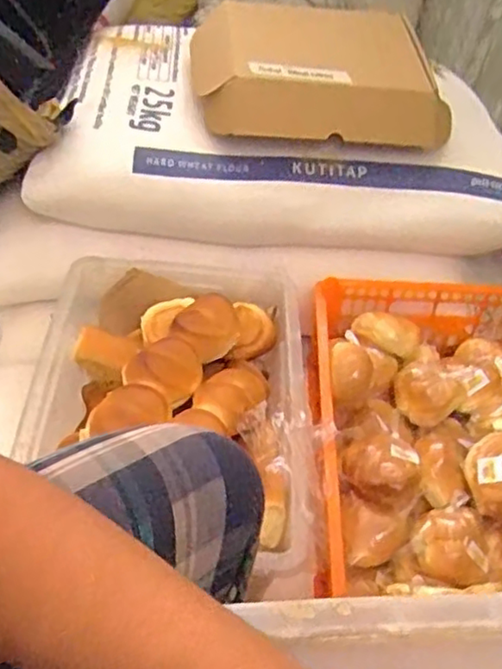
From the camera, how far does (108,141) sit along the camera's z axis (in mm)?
819

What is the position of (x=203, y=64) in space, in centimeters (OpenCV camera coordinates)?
(-6.4, -36.3, 88.7)

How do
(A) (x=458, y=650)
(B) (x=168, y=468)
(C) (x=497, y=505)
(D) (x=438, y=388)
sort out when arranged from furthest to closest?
(D) (x=438, y=388), (C) (x=497, y=505), (B) (x=168, y=468), (A) (x=458, y=650)

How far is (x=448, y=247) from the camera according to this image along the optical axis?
88.9 cm

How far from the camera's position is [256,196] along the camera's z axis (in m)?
0.833

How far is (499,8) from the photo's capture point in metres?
1.188

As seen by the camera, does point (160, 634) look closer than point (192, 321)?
Yes

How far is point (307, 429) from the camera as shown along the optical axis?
26.26 inches

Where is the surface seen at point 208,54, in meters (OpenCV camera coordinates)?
(-0.058, -0.376, 0.887)

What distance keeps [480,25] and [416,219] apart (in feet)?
2.037

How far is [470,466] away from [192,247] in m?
0.449

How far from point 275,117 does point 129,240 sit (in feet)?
0.810

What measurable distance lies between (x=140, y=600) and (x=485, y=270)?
3.061 ft

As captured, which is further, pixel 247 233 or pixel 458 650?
pixel 247 233

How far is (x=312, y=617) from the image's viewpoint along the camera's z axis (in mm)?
307

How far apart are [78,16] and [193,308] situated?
70.8cm

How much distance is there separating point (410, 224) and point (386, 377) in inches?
8.24

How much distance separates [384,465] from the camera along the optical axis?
646 mm

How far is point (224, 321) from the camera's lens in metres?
0.768

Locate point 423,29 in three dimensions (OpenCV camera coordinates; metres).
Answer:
(0.383, -0.678, 1.482)

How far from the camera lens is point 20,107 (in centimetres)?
73.8

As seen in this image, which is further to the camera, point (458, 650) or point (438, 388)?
point (438, 388)

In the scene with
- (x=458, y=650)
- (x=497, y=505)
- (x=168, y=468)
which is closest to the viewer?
(x=458, y=650)
